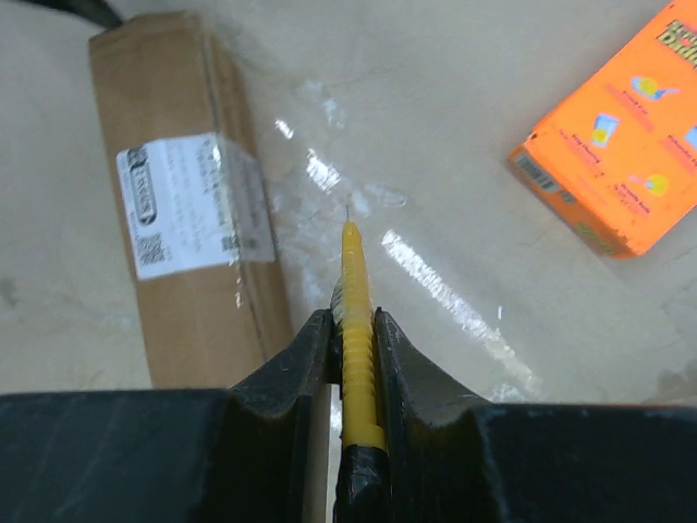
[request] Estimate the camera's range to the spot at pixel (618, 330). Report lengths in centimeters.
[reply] 30.6
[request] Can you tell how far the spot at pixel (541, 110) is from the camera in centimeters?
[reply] 31.2
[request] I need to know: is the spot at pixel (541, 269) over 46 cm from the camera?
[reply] No.
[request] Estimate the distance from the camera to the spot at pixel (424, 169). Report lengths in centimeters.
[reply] 31.6
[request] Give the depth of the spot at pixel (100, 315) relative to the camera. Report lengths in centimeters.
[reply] 32.6
